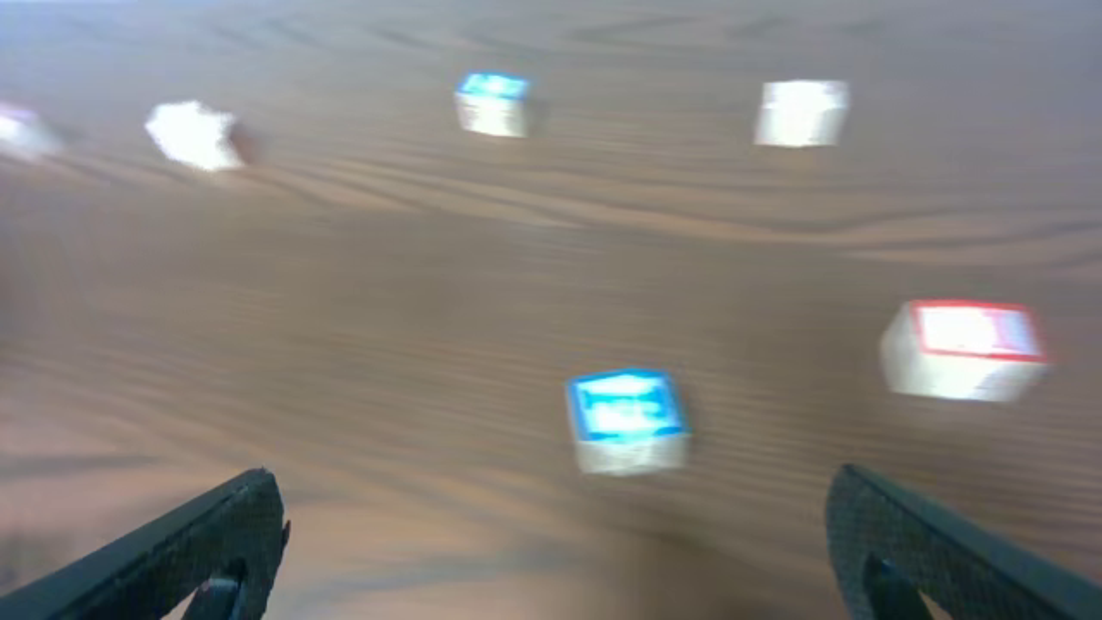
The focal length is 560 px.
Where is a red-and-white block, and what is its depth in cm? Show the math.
Location: (961, 347)
Endpoints: (962, 399), (967, 303)
Size in pixels = √((967 - 962)² + (399 - 303)²) = 96 px
True size ≈ 4.1 cm
Depth = focal length · true size / size in pixels = 560 · 4.1 / 96 = 23.9 cm
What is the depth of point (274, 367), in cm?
28.4
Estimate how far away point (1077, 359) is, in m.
0.245
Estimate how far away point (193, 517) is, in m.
0.075
